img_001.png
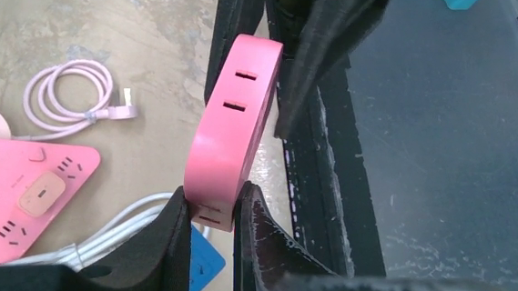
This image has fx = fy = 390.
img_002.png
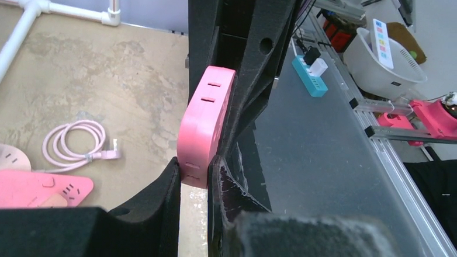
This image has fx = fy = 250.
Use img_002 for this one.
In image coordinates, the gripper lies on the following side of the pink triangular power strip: right.
